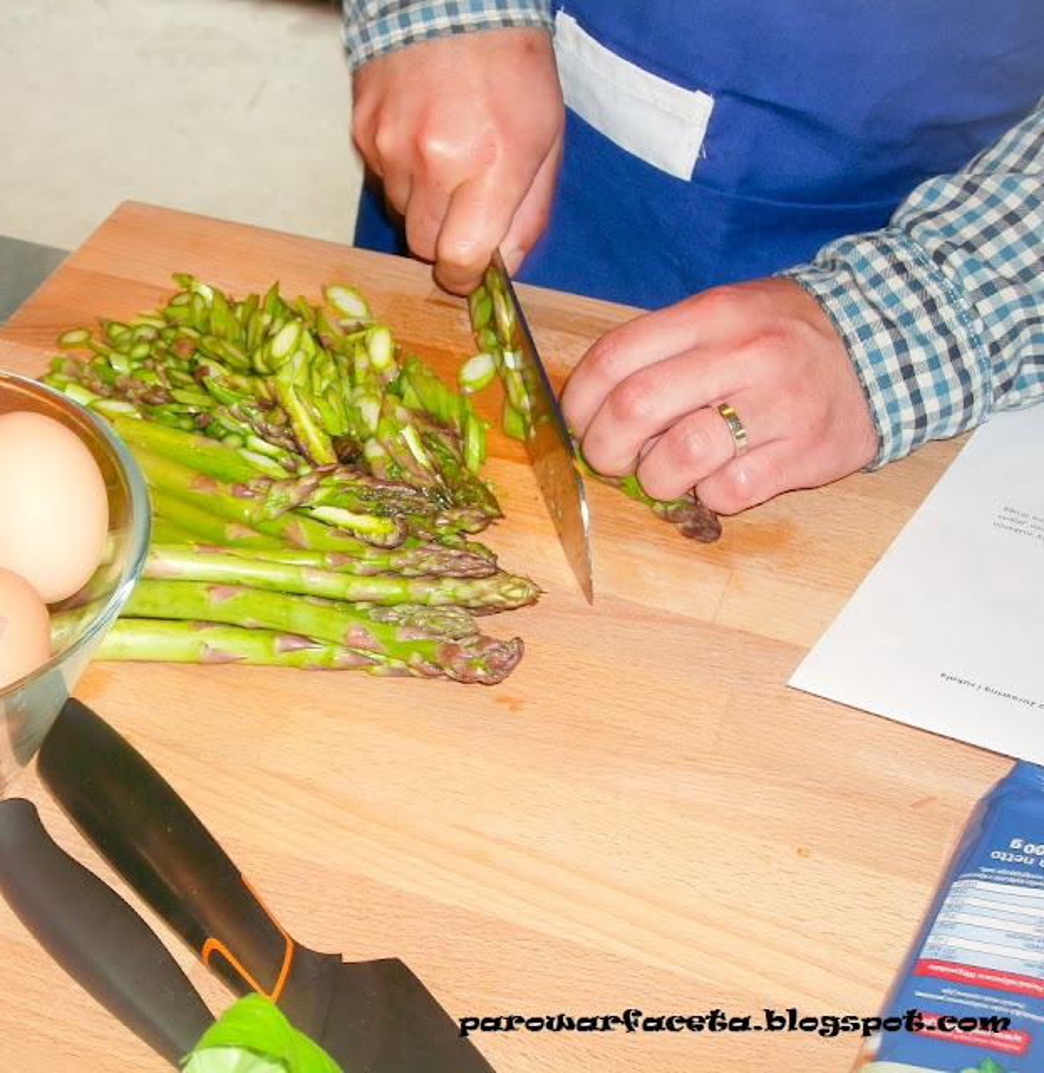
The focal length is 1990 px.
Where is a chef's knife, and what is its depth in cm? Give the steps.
Pixel: (545, 428)
Edges: (495, 253), (592, 599)
Size in pixels = √((592 - 495)² + (599 - 253)²) = 359 px
True size ≈ 13.8 cm
Distance from the camera = focal length · true size / size in pixels = 1990 · 13.8 / 359 = 76.5 cm
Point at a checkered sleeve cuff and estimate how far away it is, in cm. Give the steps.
Pixel: (902, 339)
Edges: (848, 238), (954, 435)
Size in pixels = √((954 - 848)² + (435 - 238)²) = 224 px
True size ≈ 8.8 cm
Distance from the camera = focal length · true size / size in pixels = 1990 · 8.8 / 224 = 78.2 cm
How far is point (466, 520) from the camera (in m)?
0.746
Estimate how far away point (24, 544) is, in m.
0.650
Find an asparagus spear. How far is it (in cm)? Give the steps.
Pixel: (327, 627)
Edges: (133, 590), (515, 664)
Size in pixels = √((515 - 133)² + (664 - 590)²) = 389 px
True size ≈ 13.8 cm
Distance from the camera = focal length · true size / size in pixels = 1990 · 13.8 / 389 = 70.6 cm
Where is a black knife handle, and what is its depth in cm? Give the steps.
Pixel: (161, 849)
Edges: (54, 725), (282, 986)
Size in pixels = √((282 - 54)² + (986 - 725)²) = 347 px
True size ≈ 11.0 cm
Distance from the camera = focal length · true size / size in pixels = 1990 · 11.0 / 347 = 63.1 cm
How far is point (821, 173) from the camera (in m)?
0.840
